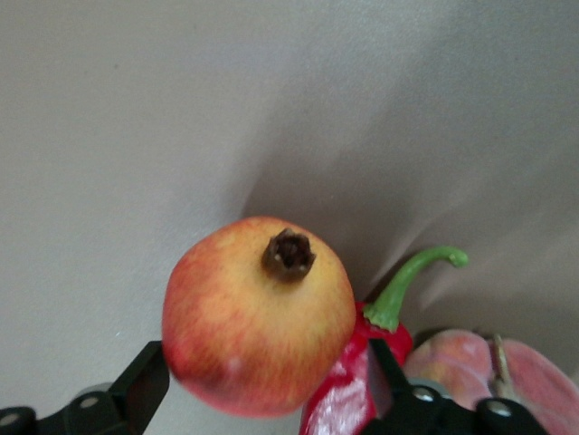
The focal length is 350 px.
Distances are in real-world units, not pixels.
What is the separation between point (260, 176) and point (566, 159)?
13.5 centimetres

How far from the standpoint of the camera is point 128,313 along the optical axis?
206 mm

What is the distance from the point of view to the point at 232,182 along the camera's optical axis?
17.3 centimetres

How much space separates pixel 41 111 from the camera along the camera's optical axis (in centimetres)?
17.6

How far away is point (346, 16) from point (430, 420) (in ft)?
0.49

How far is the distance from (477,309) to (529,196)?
61mm

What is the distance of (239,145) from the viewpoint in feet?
0.55

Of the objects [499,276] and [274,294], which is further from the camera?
[499,276]

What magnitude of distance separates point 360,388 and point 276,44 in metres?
0.16

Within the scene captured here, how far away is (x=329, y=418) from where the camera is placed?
0.548 feet

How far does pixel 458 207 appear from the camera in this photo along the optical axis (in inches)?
6.35

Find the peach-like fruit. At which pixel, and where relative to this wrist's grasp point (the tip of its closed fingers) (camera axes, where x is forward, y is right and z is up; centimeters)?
[493, 372], offset (-1.7, 9.7, -0.5)

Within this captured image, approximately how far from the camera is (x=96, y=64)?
0.541 feet

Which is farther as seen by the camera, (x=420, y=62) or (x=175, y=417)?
(x=175, y=417)

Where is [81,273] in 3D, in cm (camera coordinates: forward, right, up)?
(20.1, -12.2, -3.1)

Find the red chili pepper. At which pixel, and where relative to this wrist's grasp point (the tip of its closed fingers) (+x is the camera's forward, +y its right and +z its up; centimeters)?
(348, 394), offset (0.0, 3.8, -2.3)

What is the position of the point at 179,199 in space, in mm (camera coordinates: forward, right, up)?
(180, -58, 10)

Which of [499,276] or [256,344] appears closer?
[256,344]

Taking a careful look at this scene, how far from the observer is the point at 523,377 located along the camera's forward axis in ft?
0.47
